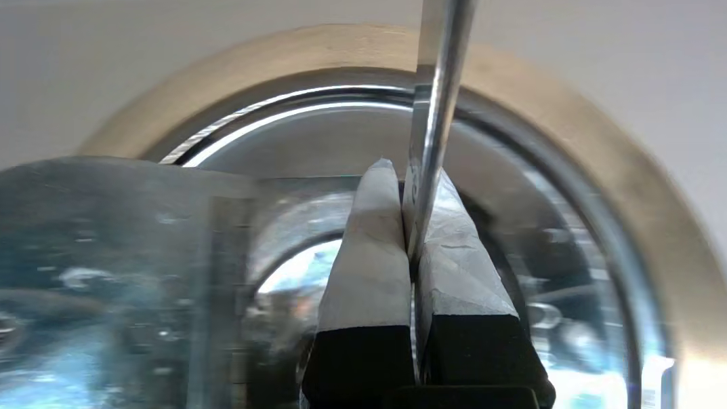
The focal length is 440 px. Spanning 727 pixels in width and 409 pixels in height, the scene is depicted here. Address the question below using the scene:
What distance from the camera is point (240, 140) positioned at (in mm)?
219

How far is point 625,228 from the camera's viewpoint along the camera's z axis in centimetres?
19.8

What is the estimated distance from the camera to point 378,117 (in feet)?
0.73

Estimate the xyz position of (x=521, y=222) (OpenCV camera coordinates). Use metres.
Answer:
(0.073, 0.008, 0.204)

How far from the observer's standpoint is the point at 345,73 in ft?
0.74

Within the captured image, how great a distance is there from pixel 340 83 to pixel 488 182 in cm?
8.9

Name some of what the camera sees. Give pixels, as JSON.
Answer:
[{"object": "flange", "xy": [639, 172]}, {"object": "thin ladle rod", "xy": [446, 50]}, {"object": "lid", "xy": [98, 275]}]

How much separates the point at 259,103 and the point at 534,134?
5.39 inches

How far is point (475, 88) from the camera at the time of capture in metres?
0.22

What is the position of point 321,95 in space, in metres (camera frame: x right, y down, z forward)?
(-0.022, -0.056, 0.223)

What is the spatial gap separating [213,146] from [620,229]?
0.644 feet

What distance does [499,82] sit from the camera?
0.22 meters

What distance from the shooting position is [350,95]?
22.4 centimetres

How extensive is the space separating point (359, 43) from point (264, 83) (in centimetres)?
5.4

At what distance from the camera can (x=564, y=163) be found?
8.19 inches
